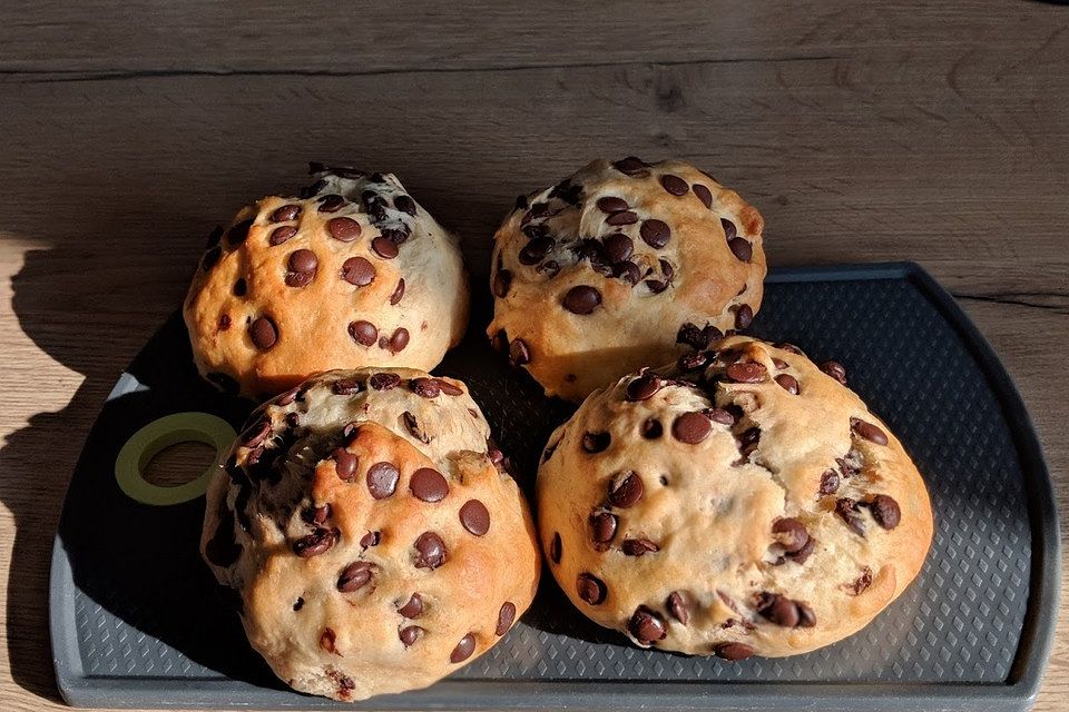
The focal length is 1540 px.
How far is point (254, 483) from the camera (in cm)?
43.6
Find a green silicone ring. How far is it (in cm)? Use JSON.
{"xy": [162, 441], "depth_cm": 50.3}
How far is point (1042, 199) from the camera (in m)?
0.56
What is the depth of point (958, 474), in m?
0.48
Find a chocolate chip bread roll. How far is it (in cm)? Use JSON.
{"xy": [731, 506], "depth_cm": 41.8}
